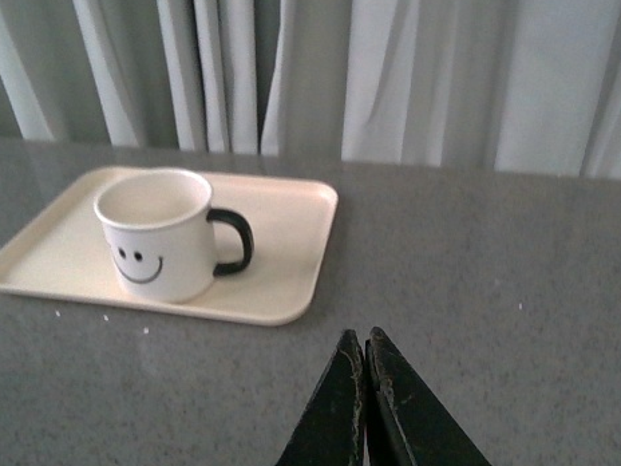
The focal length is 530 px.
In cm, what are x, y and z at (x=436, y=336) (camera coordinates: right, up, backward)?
(10.1, -8.3, -42.4)

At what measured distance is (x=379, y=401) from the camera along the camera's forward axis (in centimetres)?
8.1

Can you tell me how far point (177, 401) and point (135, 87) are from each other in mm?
466

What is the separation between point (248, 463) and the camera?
33.8 centimetres

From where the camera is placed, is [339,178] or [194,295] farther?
[339,178]

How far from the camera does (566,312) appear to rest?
44.3 centimetres

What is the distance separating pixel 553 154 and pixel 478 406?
36.9 cm

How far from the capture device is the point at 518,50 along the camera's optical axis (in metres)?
0.561

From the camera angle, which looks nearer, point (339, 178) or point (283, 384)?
point (283, 384)

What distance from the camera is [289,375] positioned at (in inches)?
15.58

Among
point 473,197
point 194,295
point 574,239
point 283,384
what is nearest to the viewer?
point 283,384

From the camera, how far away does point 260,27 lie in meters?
0.611

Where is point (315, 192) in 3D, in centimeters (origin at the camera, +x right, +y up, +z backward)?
(0.6, 4.7, -60.8)

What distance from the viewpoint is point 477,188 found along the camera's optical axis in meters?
0.623

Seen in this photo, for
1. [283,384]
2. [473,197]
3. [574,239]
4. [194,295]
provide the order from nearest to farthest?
[283,384]
[194,295]
[574,239]
[473,197]

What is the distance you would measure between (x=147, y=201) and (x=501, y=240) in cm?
34.3

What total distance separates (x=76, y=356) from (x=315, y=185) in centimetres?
30.6

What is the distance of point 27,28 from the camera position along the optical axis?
0.665 metres

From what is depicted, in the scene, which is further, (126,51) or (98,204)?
(126,51)

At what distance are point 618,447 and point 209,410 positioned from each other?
10.67 inches

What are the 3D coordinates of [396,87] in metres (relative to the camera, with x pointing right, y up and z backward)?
(0.098, 0.165, -0.601)

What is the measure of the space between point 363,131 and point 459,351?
324mm

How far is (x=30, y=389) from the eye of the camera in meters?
0.389
